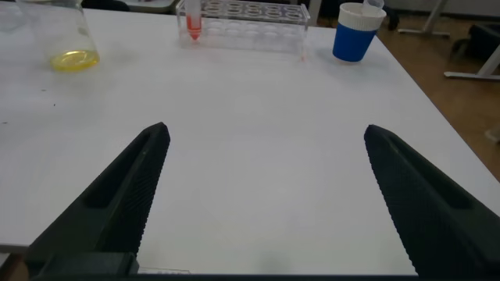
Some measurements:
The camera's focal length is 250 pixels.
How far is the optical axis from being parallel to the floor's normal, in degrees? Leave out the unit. 46
